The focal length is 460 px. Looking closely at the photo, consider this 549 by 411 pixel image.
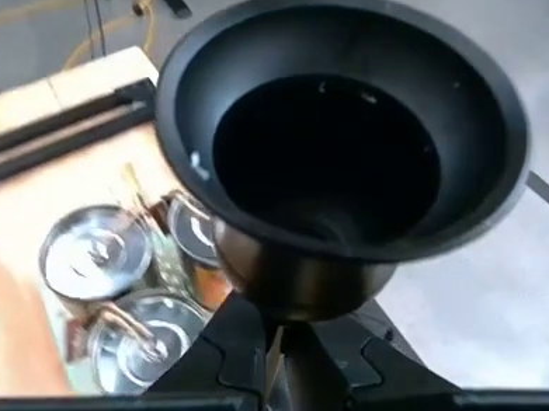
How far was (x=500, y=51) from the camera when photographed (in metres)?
2.186

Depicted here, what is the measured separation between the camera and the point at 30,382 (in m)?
0.453

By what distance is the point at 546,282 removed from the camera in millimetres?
1493

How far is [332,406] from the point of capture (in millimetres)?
64

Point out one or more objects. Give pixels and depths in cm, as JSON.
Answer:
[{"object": "black candle stick holder", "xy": [339, 149], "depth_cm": 8.9}]

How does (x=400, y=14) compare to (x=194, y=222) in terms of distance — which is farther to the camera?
(x=194, y=222)

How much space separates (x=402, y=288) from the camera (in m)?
1.454

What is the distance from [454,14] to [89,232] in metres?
2.478

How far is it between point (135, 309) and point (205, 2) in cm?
236.2

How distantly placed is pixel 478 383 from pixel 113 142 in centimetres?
118.2

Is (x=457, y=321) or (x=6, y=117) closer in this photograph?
(x=6, y=117)

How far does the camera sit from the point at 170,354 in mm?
263

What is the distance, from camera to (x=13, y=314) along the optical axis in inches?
19.47

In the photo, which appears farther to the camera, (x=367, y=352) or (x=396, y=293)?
(x=396, y=293)

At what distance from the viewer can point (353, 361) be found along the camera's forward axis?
0.066 meters

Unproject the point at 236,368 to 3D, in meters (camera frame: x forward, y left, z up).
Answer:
(0.063, 0.005, -0.023)

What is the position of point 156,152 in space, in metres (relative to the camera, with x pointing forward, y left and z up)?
(0.651, 0.172, 0.077)

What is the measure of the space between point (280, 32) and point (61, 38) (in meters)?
2.465
